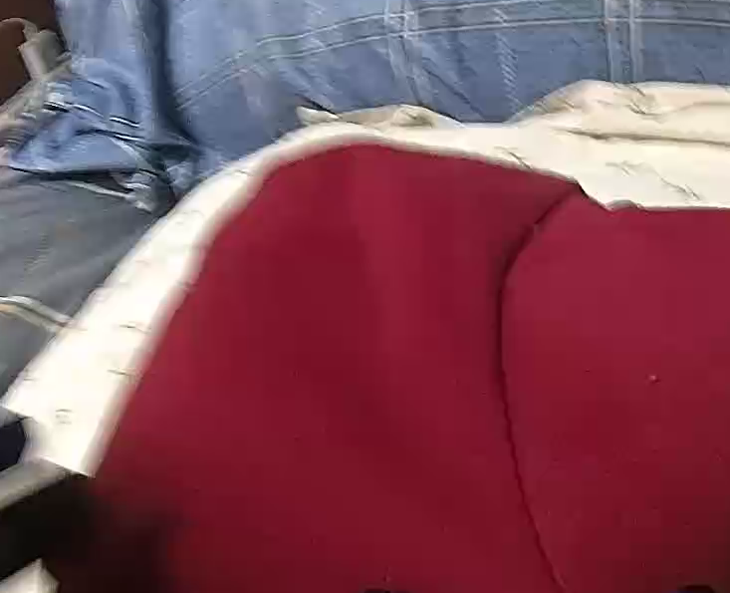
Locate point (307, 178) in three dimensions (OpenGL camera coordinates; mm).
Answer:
(-20, 38, -197)

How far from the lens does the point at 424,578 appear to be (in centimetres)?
10.9

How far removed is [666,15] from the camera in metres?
0.308

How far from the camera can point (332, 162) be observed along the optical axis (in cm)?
20.0

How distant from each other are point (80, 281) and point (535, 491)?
0.485 meters

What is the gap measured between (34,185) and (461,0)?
415mm

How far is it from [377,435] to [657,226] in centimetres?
8.9

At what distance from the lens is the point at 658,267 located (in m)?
0.135

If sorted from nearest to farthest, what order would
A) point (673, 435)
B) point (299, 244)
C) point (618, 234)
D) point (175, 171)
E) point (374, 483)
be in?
1. point (673, 435)
2. point (374, 483)
3. point (618, 234)
4. point (299, 244)
5. point (175, 171)

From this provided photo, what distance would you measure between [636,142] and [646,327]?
0.244 meters

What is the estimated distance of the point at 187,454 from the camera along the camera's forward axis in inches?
5.53

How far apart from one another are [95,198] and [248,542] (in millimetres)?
503

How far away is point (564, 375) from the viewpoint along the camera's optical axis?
0.405 ft

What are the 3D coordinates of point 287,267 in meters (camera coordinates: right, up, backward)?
(-0.022, 0.009, -0.172)

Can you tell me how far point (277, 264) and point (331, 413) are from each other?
0.053 m

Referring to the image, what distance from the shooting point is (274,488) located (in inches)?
5.10

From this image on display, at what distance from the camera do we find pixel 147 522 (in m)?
0.134

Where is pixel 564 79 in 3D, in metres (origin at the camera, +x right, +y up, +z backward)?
(0.116, 0.143, -0.361)

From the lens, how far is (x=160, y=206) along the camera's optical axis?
56.9cm

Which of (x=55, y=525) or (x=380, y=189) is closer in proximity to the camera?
(x=55, y=525)

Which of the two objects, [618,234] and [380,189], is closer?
[618,234]

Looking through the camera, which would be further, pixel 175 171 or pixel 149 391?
pixel 175 171

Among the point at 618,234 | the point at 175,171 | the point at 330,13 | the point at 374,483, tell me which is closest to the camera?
the point at 374,483
